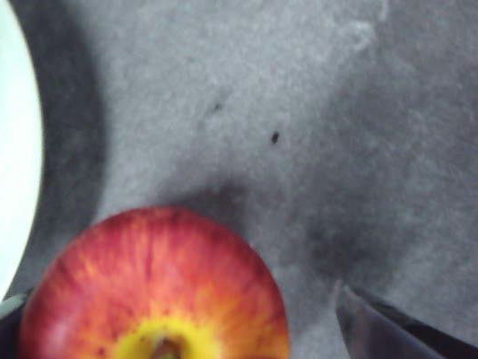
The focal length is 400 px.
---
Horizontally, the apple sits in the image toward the left.
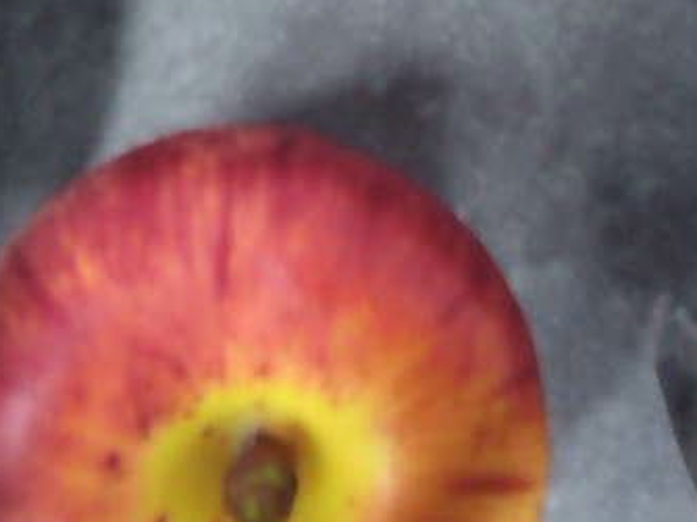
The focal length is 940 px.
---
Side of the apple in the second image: left.
